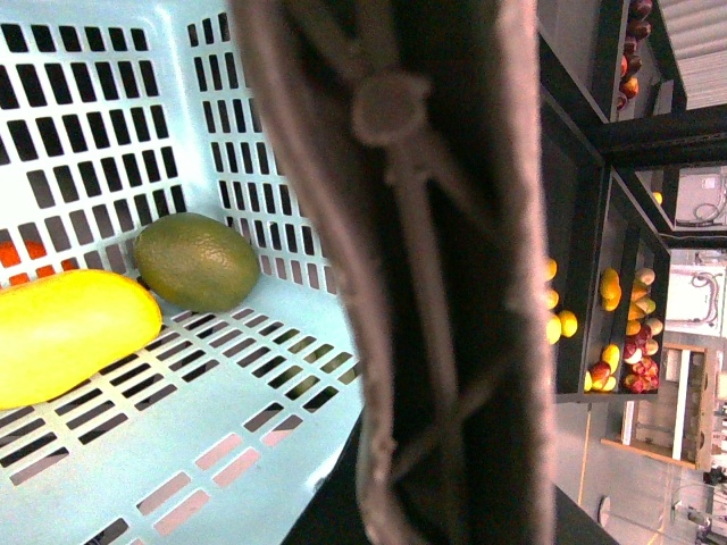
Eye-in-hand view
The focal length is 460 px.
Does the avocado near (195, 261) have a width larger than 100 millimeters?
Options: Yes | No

No

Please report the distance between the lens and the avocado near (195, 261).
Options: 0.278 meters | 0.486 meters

0.278 meters

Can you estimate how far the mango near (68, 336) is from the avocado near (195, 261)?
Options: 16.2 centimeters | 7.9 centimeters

7.9 centimeters

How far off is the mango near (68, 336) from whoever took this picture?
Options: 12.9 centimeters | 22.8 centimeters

22.8 centimeters

